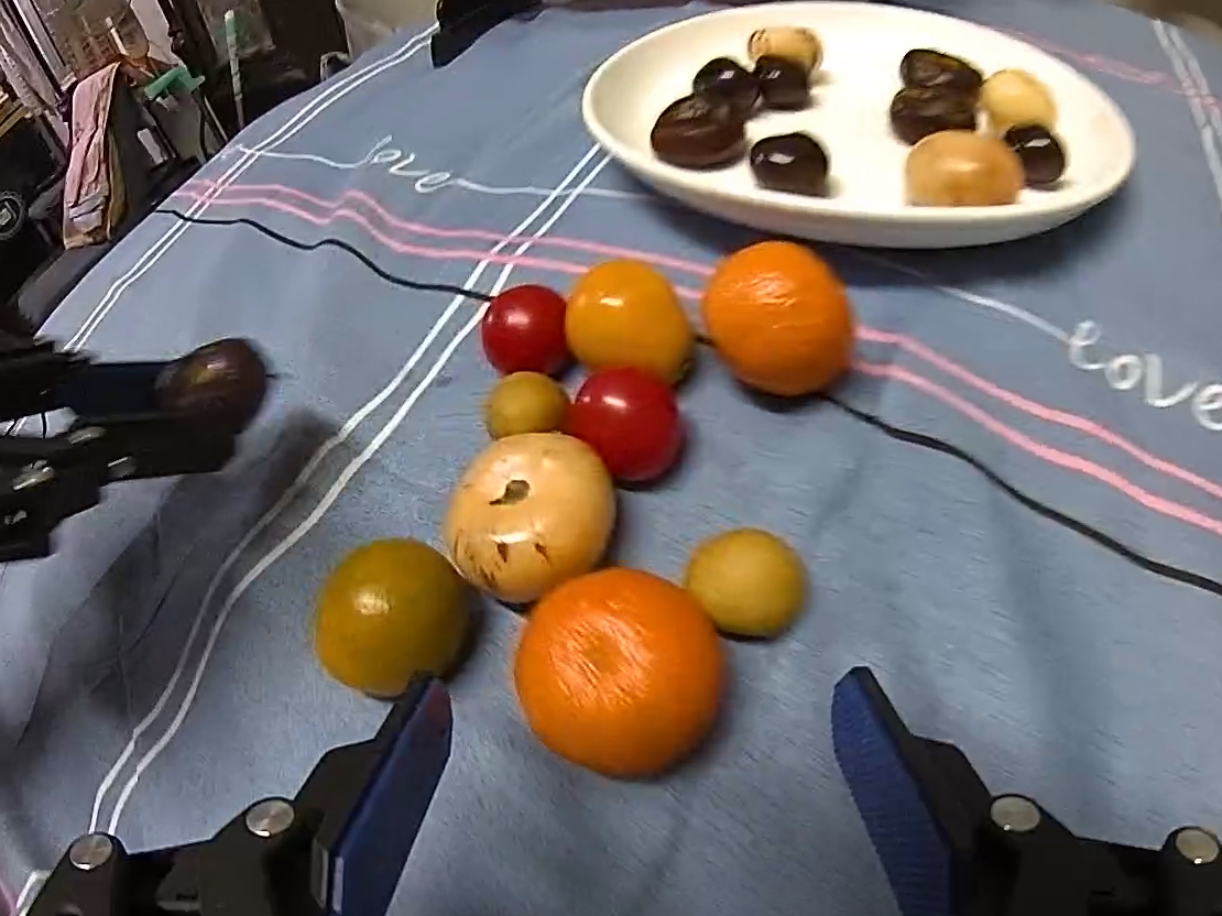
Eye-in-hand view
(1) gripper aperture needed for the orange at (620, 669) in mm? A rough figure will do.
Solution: Best guess: 43 mm.
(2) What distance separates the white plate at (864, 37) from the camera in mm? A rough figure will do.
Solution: Somewhere near 309 mm.
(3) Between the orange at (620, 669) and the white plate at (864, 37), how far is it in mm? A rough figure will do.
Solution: It's about 376 mm.
